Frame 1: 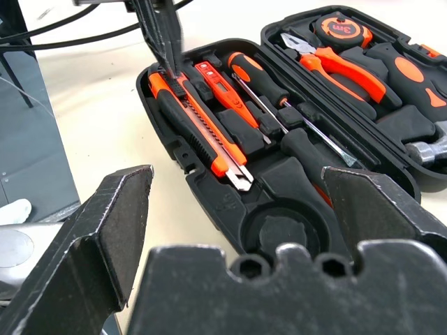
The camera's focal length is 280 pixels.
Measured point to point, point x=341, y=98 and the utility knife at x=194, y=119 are 13.0 cm apart.
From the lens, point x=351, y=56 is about 28.8 cm away.
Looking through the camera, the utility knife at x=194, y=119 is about 23.5 cm away.
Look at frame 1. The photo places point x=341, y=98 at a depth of 24.6 cm.
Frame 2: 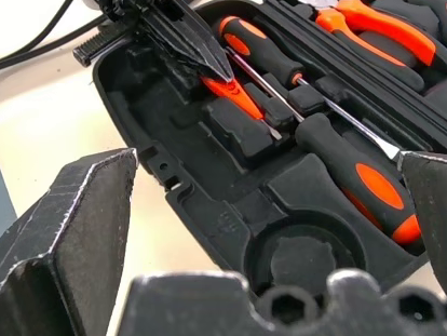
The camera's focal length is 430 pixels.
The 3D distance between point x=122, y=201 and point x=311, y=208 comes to 14.8 cm.
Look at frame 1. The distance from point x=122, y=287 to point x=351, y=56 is 30.6 cm.
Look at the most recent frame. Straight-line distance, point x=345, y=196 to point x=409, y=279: 5.1 cm.
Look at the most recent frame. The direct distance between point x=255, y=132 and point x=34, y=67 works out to 20.9 cm.
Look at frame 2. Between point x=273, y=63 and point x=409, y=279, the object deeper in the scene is point x=273, y=63.
